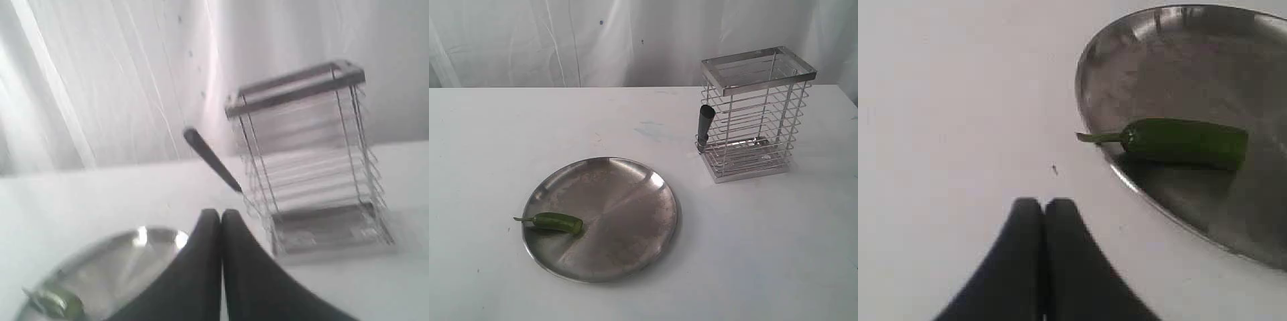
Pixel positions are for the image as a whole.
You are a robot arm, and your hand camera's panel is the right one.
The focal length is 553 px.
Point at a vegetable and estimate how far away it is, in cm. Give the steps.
Pixel: (1183, 141)
Edge pixels: (1110, 132), (1246, 151)
Size in the image = sqrt((1246 - 1110)^2 + (151 - 132)^2) = 137 px
Actual size: about 8.2 cm
Depth = focal length * actual size / size in the image = 553 * 8.2 / 137 = 33.1 cm
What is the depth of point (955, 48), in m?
0.403
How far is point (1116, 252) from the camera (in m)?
0.277
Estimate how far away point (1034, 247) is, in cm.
9.4
